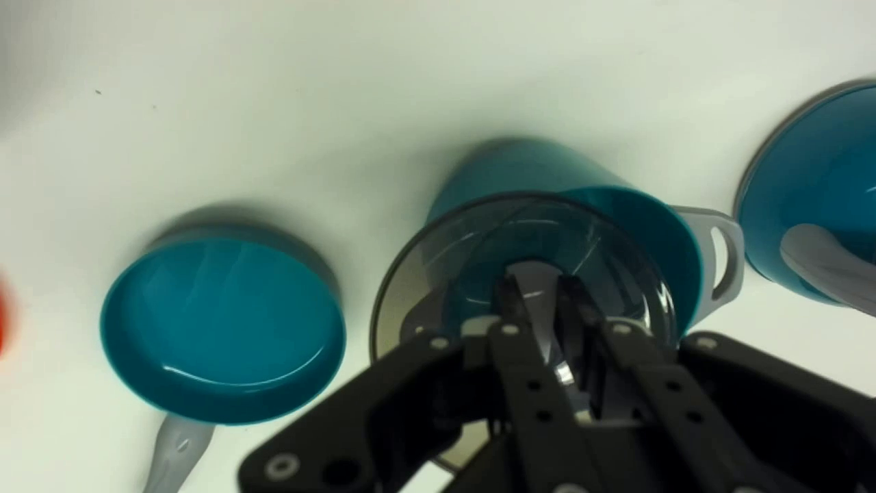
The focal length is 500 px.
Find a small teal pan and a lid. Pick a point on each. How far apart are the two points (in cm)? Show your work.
Small teal pan: at (223, 336), depth ~ 27.2 cm
Lid: at (527, 235), depth ~ 17.9 cm
Gap across the image ~ 15.7 cm
Depth gap = 27.2 - 17.9 = 9.3 cm
Total distance = sqrt(gap across the image**2 + depth gap**2) = sqrt(15.7**2 + 9.3**2) = 18.2 cm
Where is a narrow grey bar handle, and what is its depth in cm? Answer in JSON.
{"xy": [838, 272], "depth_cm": 23.3}
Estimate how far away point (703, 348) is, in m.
0.118
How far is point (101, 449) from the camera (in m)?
0.301
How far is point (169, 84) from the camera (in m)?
0.215
